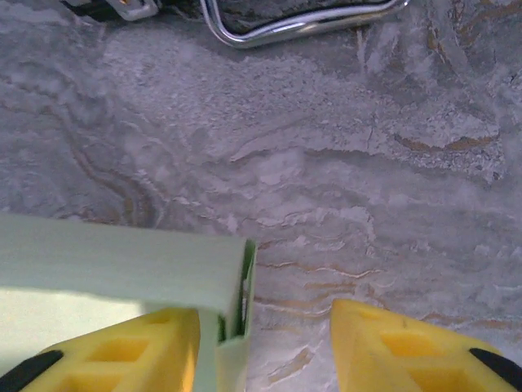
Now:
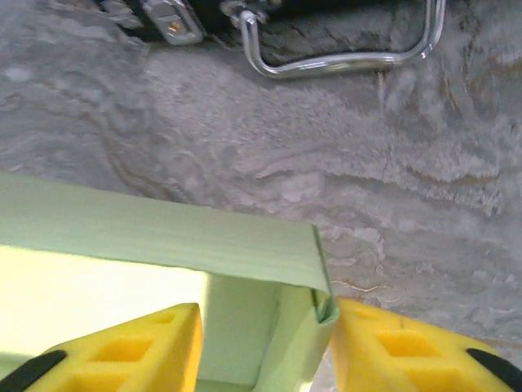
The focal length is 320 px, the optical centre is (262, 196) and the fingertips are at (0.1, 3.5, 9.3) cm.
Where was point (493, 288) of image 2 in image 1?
[497, 264]
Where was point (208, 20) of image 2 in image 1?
out of view
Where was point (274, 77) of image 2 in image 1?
[241, 46]
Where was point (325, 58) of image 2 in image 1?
[296, 19]
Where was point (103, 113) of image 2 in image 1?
[64, 105]
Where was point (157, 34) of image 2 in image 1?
[111, 11]
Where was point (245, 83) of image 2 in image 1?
[211, 57]
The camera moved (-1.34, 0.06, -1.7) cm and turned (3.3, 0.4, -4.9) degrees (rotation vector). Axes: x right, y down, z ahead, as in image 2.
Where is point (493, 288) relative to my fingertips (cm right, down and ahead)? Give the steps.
In image 1: (497, 264)
Lens distortion: small
With the camera's turn undone = (497, 264) rotated by (-3.3, -0.4, 4.9) degrees = (490, 303)
Shift in y = 303 - 288 = 15 px
Pixels from centre = 303 - 196 = 107 px
Depth = (focal length * move down - pixels from centre * move ahead) / shift = (320 * 0.06 - 107 * (-1.7)) / 15 = (19.2 - (-181.9)) / 15 = 201.1 / 15 = 13.4 cm
Right of the camera = (x - centre x) * depth / focal length = (493 - 262) * 13.4 / 320 = 9.7 cm
Down from the camera = (y - centre y) * depth / focal length = (288 - 196) * 13.4 / 320 = 3.9 cm
Offset = (right, down, depth) - fingertips = (9.7, 3.9, 13.4) - (0.1, 3.5, 9.3) = (9.6, 0.4, 4.1) cm
Between the fingers? no
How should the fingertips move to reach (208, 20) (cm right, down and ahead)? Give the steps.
In image 1: out of view, so can't triangulate
Estimated depth: about 19.4 cm
Right of the camera = (x - centre x) * depth / focal length = (208 - 262) * 19.4 / 320 = -3.3 cm
Down from the camera = (y - centre y) * depth / focal length = (20 - 196) * 19.4 / 320 = -10.7 cm
Offset = (right, down, depth) - fingertips = (-3.3, -10.7, 19.4) - (0.1, 3.5, 9.3) = (-3.4, -14.2, 10.1) cm
Between the fingers? no
